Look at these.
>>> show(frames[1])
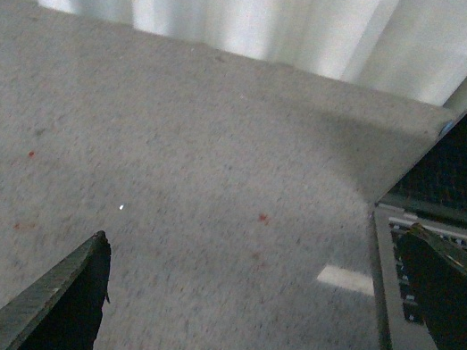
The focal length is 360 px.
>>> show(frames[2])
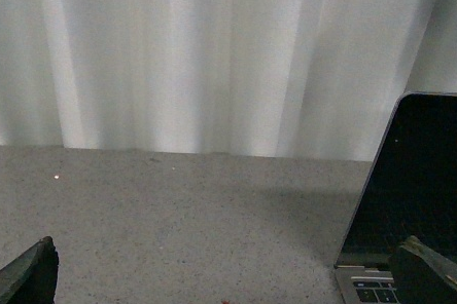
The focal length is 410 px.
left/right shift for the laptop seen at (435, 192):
21.4 centimetres to the right
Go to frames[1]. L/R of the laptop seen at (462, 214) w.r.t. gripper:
right
